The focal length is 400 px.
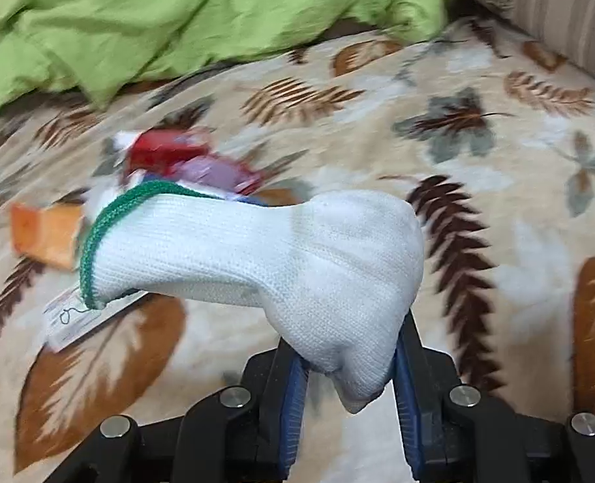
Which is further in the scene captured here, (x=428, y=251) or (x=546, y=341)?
(x=428, y=251)

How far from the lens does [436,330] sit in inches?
9.51

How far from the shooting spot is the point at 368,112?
0.449 metres

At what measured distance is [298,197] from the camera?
358mm

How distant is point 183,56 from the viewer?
606mm

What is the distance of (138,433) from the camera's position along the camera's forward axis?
0.239ft

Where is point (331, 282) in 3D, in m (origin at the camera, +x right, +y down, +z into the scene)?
(0.008, 0.010, 0.094)

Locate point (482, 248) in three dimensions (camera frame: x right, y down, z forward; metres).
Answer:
(0.139, 0.007, 0.280)

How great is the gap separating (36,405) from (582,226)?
1.473 ft

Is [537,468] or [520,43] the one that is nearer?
[537,468]

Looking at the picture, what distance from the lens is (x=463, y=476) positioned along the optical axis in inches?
2.42

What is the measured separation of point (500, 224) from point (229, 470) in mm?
294

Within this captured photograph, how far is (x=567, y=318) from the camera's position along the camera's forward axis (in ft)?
0.746

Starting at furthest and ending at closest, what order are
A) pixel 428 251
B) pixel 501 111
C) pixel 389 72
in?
pixel 389 72 > pixel 501 111 > pixel 428 251

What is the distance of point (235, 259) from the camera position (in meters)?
0.093

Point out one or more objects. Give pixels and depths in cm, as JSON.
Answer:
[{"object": "white sock", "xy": [286, 264], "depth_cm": 9.3}]

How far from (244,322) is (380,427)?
113 millimetres

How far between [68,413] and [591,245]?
41.1 centimetres
